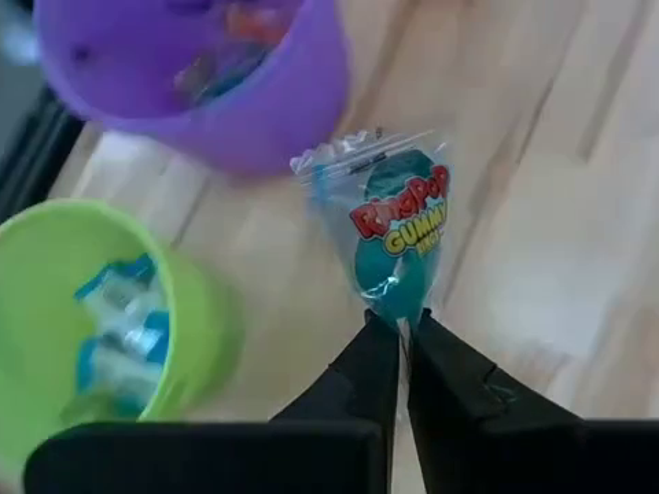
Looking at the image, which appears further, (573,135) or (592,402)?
(573,135)

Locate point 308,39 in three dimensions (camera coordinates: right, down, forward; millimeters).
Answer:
(-10, -106, 228)

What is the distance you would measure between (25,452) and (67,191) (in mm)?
230

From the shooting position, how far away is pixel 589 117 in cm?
30.6

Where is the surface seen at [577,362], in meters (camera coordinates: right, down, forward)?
(0.164, 0.077, 0.281)

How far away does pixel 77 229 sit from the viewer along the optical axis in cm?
28.5

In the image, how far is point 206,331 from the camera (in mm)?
274

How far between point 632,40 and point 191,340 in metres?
0.36

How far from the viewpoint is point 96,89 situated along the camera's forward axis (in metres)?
0.28

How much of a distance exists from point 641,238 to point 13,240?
39.6 cm

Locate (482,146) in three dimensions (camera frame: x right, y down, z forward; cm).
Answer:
(11.3, -7.5, 32.2)

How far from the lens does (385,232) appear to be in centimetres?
10.4

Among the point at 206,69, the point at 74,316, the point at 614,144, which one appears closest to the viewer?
the point at 614,144

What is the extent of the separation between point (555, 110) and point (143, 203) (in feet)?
1.09

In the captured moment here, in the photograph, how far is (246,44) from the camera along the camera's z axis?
0.36 meters

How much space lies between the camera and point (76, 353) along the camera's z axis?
1.074 ft

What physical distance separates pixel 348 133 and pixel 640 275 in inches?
9.11

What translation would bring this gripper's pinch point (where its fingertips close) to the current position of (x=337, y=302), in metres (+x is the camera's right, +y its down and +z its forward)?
(-0.011, 0.021, 0.220)

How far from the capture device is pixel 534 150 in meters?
0.31

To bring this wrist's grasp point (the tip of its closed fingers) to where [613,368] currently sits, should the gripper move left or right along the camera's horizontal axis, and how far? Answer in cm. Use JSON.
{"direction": "right", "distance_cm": 16.7}

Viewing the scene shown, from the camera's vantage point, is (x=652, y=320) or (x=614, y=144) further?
(x=614, y=144)

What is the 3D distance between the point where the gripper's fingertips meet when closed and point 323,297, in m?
0.23

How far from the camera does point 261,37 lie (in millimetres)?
353

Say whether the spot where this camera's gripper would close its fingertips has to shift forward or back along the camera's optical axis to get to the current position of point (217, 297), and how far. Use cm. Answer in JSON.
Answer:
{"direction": "forward", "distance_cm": 20.0}

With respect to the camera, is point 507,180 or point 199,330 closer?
point 199,330

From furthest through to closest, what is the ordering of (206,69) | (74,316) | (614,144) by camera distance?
(206,69)
(74,316)
(614,144)

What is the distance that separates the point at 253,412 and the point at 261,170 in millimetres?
178
